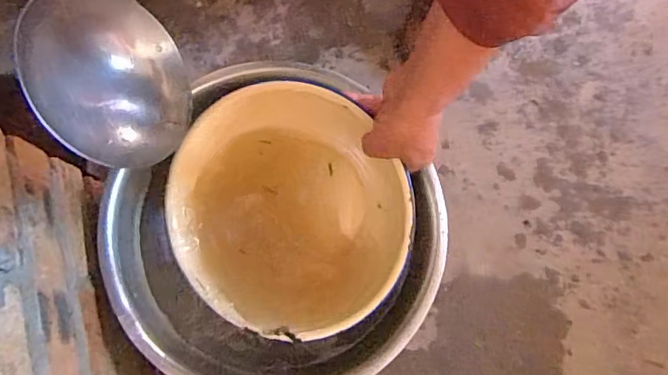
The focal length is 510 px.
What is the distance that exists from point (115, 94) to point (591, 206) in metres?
0.525

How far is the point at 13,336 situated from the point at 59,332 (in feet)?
0.180

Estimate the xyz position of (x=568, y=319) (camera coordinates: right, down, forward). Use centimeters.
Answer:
(26.1, 14.8, 56.8)

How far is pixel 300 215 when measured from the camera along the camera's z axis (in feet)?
1.776

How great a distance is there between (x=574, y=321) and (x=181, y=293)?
0.428 metres

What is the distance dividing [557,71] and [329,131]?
1.037ft

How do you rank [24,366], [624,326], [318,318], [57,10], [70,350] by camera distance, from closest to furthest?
[57,10]
[24,366]
[70,350]
[318,318]
[624,326]

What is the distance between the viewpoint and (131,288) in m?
0.489

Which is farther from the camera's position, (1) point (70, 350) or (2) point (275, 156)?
(2) point (275, 156)

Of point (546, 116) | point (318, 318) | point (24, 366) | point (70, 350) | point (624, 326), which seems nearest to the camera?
point (24, 366)

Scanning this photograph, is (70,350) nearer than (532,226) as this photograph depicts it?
Yes

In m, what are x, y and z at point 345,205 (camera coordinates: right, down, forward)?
(0.012, 0.019, 0.540)

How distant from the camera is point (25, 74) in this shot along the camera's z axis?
0.292m

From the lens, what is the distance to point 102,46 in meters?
0.331

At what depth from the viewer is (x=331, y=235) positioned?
0.537 metres

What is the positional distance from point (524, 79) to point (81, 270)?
21.31 inches

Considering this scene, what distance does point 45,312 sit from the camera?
393mm

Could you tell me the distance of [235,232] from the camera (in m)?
0.530

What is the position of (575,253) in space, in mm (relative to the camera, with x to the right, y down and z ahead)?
(277, 76, 585)

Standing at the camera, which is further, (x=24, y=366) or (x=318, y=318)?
(x=318, y=318)

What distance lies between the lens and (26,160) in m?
0.426

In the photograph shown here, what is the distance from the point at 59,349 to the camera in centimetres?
39.8

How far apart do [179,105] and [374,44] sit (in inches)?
13.13
